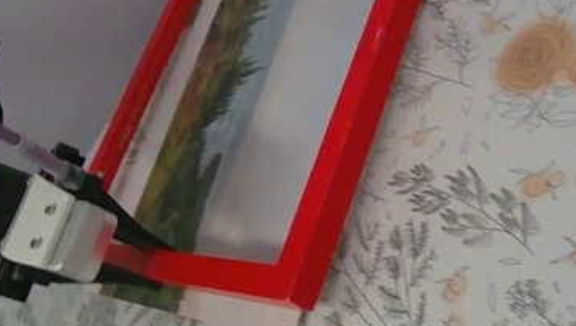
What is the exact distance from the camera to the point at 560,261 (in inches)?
11.30

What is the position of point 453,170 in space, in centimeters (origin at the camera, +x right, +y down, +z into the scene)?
(8.9, 0.4, 35.9)

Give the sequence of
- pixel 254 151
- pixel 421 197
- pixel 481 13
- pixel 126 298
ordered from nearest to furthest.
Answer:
1. pixel 421 197
2. pixel 481 13
3. pixel 254 151
4. pixel 126 298

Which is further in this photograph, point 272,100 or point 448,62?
point 272,100

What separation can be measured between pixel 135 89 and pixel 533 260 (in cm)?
48.4

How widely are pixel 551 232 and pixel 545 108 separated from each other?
69mm

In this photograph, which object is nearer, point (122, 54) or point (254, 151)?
point (254, 151)

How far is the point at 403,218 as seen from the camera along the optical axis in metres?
0.369

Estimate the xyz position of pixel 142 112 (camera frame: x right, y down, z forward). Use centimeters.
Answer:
(-13.9, -4.8, 69.1)

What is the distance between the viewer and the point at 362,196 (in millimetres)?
403

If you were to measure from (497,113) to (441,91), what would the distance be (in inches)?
1.87

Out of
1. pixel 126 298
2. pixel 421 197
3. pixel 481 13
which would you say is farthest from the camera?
pixel 126 298

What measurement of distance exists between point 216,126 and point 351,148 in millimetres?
197

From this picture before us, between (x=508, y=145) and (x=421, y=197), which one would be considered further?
(x=421, y=197)

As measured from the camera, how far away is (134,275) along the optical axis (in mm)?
479

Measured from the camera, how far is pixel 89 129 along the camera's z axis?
2.626 ft

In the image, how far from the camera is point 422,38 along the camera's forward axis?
1.407 ft

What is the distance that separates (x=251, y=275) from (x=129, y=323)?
172mm

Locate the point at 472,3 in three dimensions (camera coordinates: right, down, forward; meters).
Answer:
(0.112, -0.096, 0.408)

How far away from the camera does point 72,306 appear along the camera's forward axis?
0.621 m

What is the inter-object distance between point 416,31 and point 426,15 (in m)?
0.012

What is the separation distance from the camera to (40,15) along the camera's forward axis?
2.430ft

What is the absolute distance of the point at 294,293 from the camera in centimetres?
37.4
